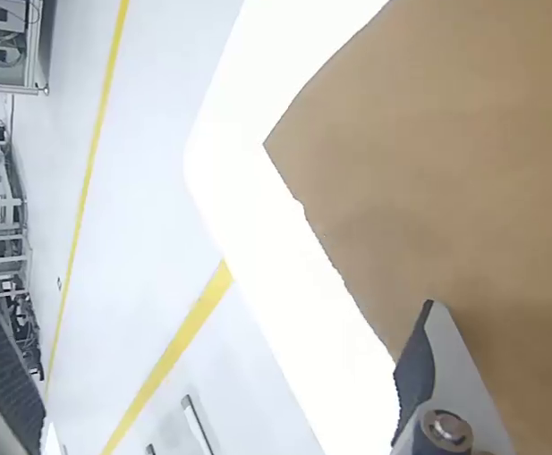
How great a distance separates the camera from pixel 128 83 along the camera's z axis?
6.959ft

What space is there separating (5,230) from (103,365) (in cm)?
250.2

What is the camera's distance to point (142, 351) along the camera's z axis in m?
2.27

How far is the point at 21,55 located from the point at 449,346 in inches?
148.44

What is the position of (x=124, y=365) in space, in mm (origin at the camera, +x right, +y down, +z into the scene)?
(-925, 845, 2477)

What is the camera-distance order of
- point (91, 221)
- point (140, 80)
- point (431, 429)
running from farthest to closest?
point (91, 221)
point (140, 80)
point (431, 429)

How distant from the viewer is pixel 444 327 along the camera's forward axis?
111 mm

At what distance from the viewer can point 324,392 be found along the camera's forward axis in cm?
44.3

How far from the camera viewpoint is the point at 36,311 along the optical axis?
4.42 metres

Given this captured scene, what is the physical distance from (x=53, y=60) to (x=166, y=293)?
2151 mm

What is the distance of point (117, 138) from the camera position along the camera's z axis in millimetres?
2283

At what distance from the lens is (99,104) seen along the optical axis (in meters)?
2.44

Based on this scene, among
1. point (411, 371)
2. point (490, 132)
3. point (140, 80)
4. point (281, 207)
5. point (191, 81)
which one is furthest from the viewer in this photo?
point (140, 80)

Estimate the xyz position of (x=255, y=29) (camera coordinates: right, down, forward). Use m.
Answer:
(-0.023, -0.213, 0.490)

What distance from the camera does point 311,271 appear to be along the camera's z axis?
17.60 inches

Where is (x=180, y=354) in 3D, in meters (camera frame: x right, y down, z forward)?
(-0.442, 0.592, 1.926)

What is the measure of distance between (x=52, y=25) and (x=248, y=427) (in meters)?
3.00

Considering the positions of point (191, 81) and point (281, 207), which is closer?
point (281, 207)

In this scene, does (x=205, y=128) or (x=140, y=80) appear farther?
(x=140, y=80)

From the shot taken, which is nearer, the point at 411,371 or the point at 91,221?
the point at 411,371

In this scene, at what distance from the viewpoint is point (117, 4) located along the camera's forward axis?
7.048ft

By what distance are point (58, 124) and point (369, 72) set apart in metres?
3.44

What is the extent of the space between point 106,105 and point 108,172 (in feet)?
1.20
